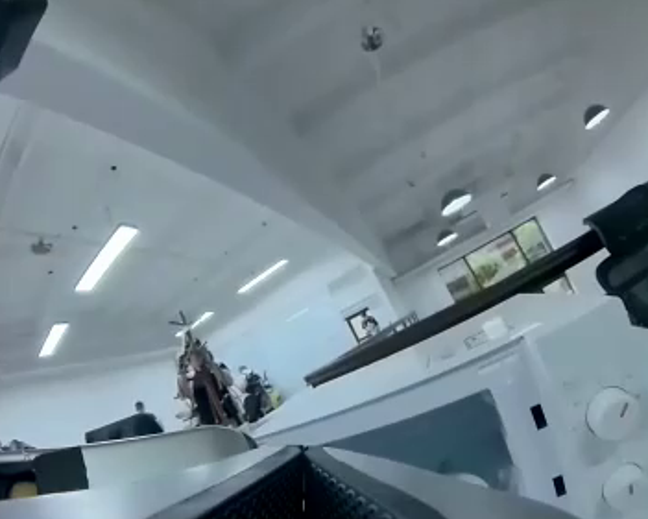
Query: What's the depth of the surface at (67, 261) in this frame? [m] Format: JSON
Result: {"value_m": 2.926}
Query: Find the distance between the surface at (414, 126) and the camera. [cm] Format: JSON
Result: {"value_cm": 394.4}
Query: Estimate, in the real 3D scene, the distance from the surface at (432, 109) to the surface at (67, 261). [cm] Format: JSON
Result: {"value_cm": 539.8}
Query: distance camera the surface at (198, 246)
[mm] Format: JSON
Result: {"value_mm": 4336}
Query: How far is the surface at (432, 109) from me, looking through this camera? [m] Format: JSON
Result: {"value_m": 3.762}
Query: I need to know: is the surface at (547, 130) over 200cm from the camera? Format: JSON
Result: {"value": true}
